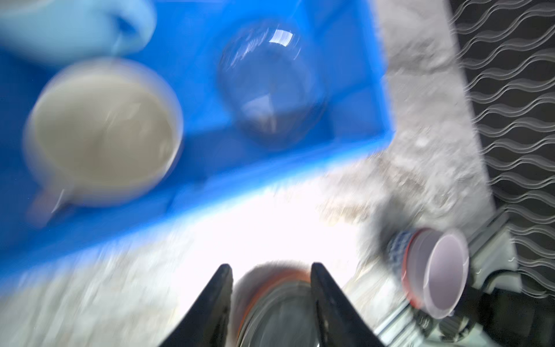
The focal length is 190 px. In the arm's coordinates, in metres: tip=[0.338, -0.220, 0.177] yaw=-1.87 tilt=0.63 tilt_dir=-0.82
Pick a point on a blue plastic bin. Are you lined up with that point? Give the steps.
Blue plastic bin: at (222, 166)
Going straight down, the gripper lands at: (227, 214)
Offset right in the picture ≈ -0.008 m
Offset up in the picture ≈ 0.058 m
Picture right, in the arm's axes = (cos(yaw), sin(yaw)) = (cos(-1.87), sin(-1.87)) = (-0.295, -0.956)
Picture up, in the arm's axes = (-sin(yaw), cos(yaw)) = (0.956, -0.295)
Move = offset right × picture right + offset up × picture up = -0.008 × (-0.295, -0.956) + 0.058 × (0.956, -0.295) = (0.058, -0.009) m
Goal = tip + move = (0.338, -0.220) + (0.058, -0.009) = (0.396, -0.229) m
Length of the move = √(0.058² + (-0.009)²) = 0.059 m
Lined up (within 0.02 m)? 0.059 ≥ 0.02, so no
